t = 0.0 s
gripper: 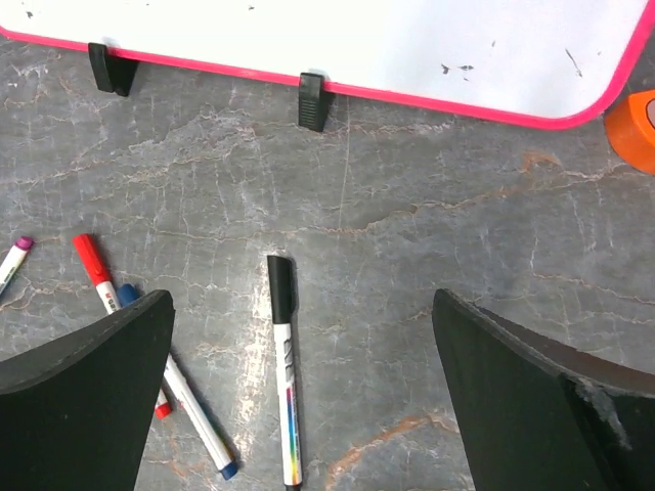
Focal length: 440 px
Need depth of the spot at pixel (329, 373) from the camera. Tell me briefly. Around 26.4 cm.
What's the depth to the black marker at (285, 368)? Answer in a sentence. I'd say 26.1 cm.
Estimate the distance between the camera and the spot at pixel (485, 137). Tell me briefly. About 25.4 cm from the camera.
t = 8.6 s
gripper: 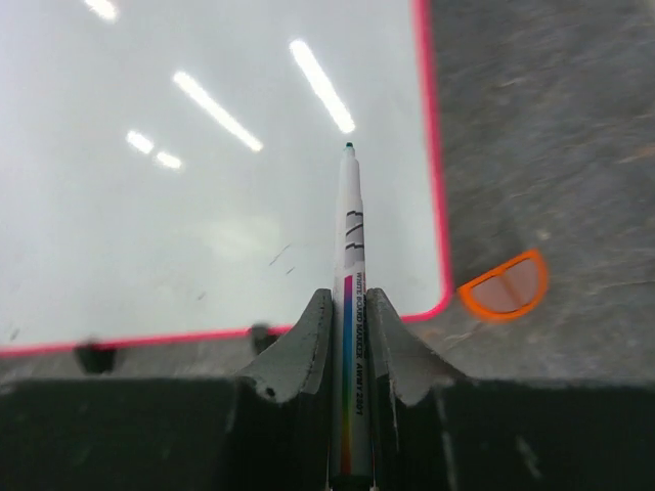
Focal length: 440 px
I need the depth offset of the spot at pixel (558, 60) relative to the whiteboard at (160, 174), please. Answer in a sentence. My estimate is 9.4 cm.
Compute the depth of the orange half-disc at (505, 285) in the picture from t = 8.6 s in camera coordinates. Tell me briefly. Maybe 31.2 cm.
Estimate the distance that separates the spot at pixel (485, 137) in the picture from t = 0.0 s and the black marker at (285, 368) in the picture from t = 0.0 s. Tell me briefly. 17.7 cm
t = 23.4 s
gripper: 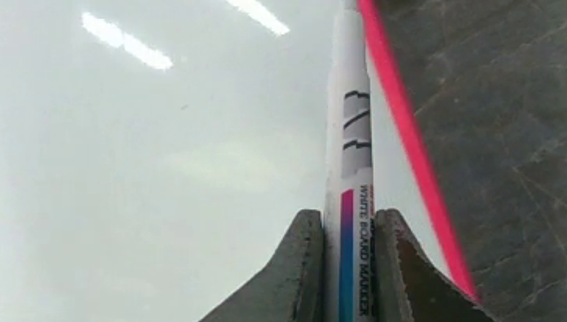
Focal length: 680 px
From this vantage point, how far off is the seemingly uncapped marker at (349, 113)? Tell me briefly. 14.8 cm from the camera.
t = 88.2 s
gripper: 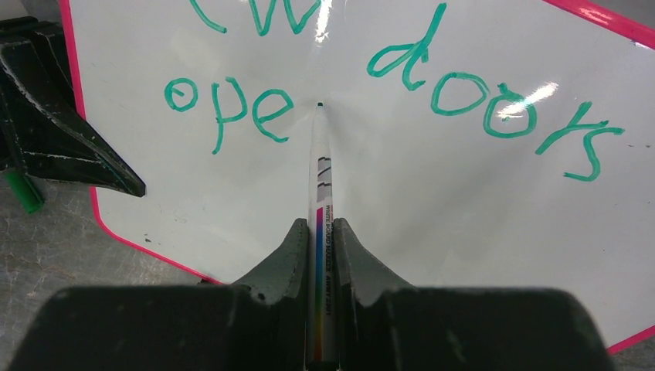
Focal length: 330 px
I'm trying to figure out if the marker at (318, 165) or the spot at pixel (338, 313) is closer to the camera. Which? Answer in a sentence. The spot at pixel (338, 313) is in front.
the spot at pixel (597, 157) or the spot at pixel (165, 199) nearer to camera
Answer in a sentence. The spot at pixel (597, 157) is closest.
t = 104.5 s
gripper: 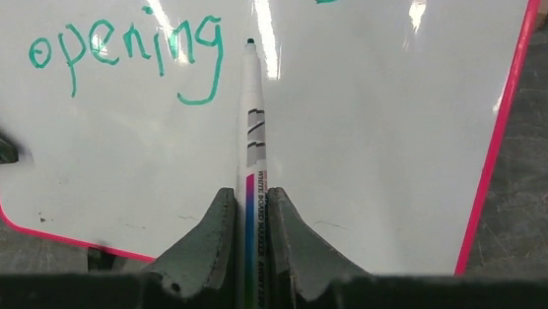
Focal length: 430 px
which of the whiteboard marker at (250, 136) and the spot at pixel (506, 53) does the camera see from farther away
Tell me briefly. The spot at pixel (506, 53).
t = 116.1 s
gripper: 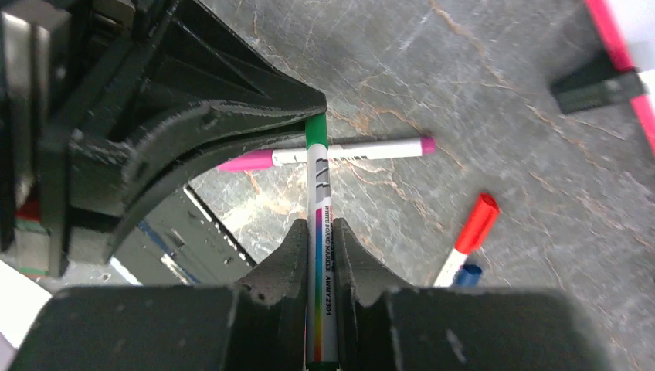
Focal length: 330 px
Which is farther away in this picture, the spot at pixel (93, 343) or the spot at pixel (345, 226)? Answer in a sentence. The spot at pixel (345, 226) lies farther out.
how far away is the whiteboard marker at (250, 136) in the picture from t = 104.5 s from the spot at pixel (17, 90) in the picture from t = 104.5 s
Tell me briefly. Roughly 29.7 cm in a straight line.
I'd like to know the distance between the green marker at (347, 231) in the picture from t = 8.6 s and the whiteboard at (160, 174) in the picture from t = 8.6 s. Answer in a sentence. I'd say 19.2 cm.
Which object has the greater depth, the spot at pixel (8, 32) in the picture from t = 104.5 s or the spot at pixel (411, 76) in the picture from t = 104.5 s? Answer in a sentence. It would be the spot at pixel (8, 32) in the picture from t = 104.5 s.
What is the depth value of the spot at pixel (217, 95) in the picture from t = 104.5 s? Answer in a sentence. The spot at pixel (217, 95) in the picture from t = 104.5 s sits about 30.9 cm away.
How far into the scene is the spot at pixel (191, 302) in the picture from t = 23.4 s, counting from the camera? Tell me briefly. Looks like 30.9 cm.
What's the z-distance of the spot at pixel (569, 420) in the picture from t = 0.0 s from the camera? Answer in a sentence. Its depth is about 7.5 cm.
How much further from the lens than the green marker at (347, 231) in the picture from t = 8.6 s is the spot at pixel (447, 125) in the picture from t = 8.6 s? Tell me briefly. by 24.7 cm
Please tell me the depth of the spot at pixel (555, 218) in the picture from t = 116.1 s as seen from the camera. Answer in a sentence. It's 20.6 cm away.
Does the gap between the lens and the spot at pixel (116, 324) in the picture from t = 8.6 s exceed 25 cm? yes
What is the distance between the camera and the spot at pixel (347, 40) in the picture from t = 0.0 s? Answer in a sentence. The spot at pixel (347, 40) in the picture from t = 0.0 s sits about 23.0 cm away.
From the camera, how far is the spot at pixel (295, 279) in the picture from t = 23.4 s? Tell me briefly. Roughly 10.3 cm from the viewpoint.
